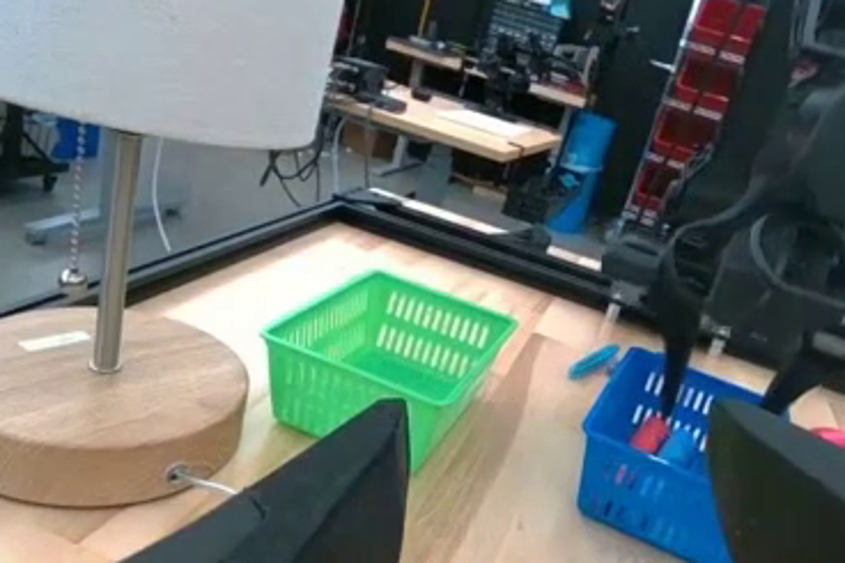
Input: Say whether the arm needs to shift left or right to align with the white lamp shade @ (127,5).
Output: Left.
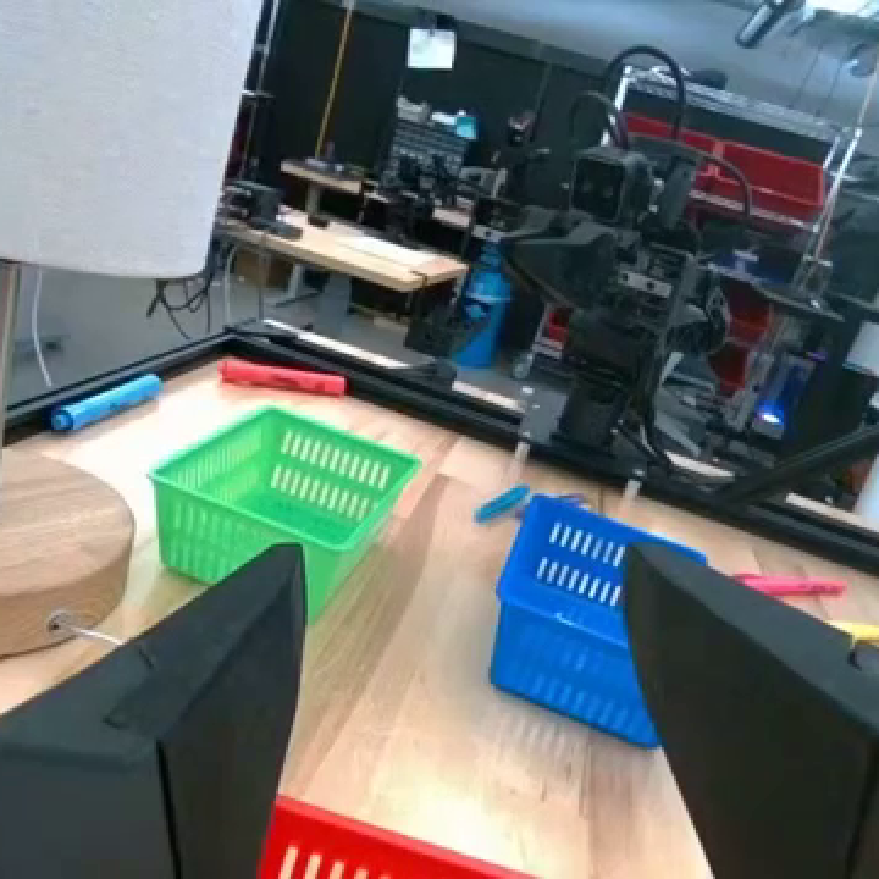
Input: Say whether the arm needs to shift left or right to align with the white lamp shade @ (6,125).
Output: Left.
